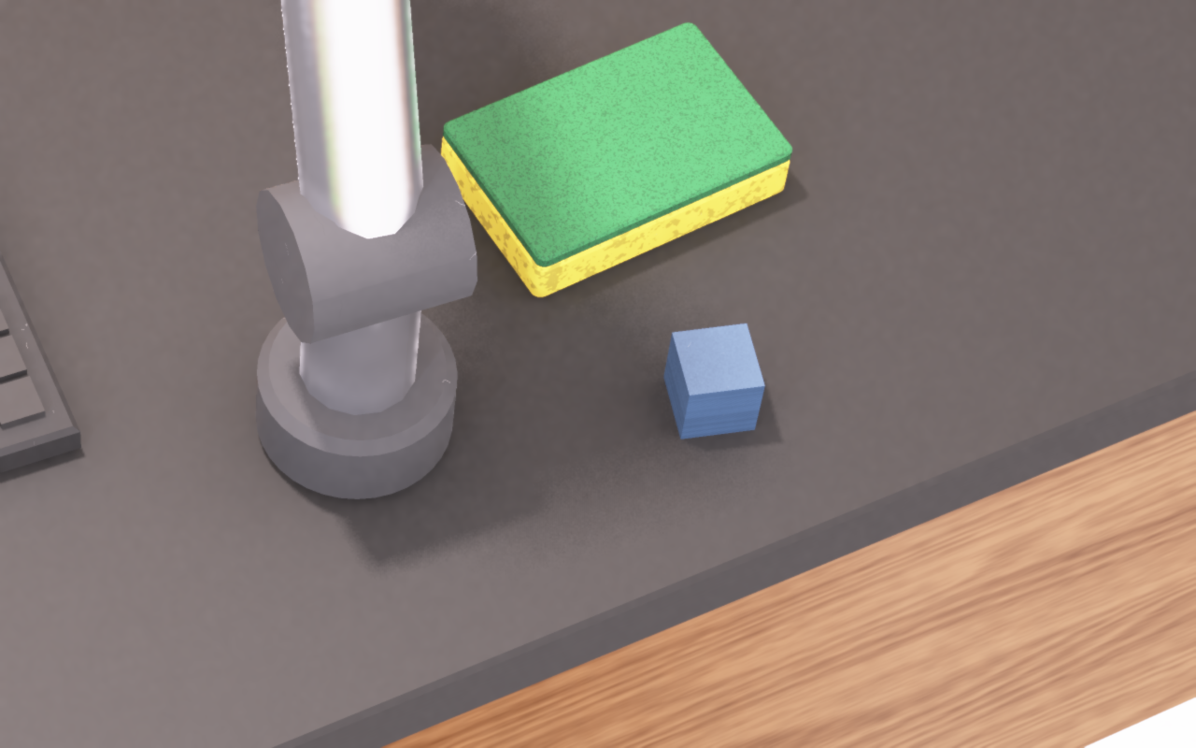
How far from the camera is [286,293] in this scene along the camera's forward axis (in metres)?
1.181

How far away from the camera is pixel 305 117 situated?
3.711 ft

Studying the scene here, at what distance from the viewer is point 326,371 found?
3.977 feet

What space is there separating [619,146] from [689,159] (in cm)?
2.7

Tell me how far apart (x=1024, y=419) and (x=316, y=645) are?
0.277m

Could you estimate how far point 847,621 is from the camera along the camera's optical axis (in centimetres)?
235.6

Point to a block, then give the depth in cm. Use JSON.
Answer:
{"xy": [714, 381], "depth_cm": 125.9}

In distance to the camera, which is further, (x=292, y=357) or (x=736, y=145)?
(x=736, y=145)

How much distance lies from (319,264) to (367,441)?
0.095 meters

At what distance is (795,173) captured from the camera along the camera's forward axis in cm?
135.3

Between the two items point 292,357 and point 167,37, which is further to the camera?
point 167,37

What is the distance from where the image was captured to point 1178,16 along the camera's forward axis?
1419 mm

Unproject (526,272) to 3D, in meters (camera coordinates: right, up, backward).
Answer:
(-0.026, 0.037, -1.302)

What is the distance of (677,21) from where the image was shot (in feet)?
4.566

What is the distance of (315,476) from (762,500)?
0.161 meters

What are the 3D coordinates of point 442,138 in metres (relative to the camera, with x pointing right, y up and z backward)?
(-0.059, 0.089, -1.347)

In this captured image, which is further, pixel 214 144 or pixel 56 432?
pixel 214 144

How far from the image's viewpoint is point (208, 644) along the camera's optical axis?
1210 mm
